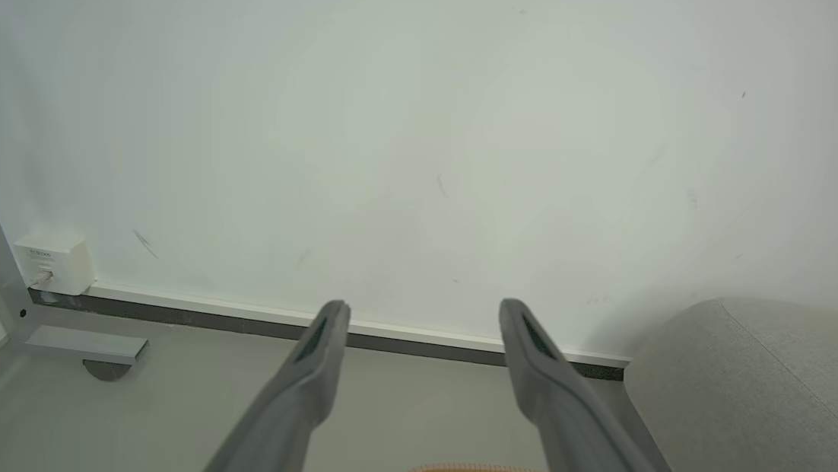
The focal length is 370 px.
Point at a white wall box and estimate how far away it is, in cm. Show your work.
Location: (54, 263)
Edges: (53, 233), (56, 293)
Size in the image = sqrt((56 - 53)**2 + (293 - 233)**2) = 60 px
True size ~ 10.4 cm
Distance from the camera = focal length * true size / size in the image = 370 * 10.4 / 60 = 64.1 cm
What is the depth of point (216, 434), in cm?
56.5
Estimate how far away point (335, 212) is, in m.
0.612
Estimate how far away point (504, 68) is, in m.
0.502
